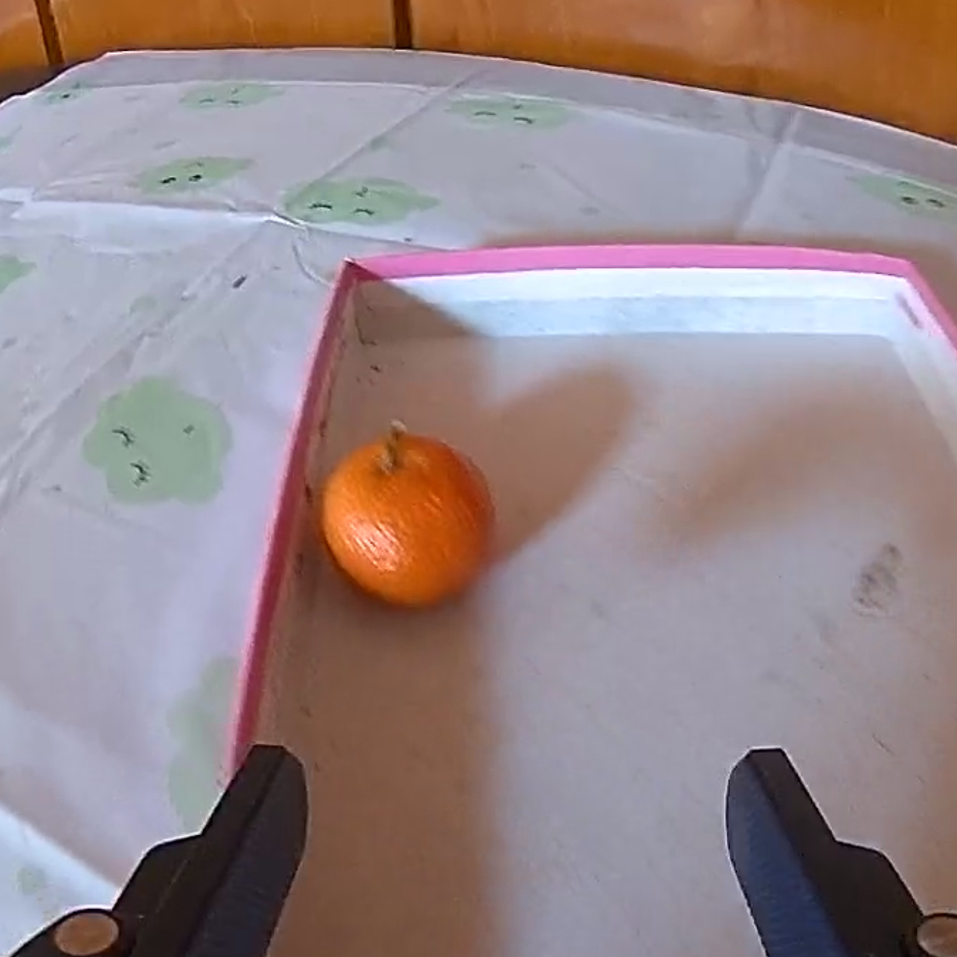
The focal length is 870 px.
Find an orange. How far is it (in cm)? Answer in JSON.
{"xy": [405, 506], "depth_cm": 18.5}
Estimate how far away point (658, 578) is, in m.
0.212
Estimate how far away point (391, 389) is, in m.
0.262
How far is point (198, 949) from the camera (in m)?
0.071
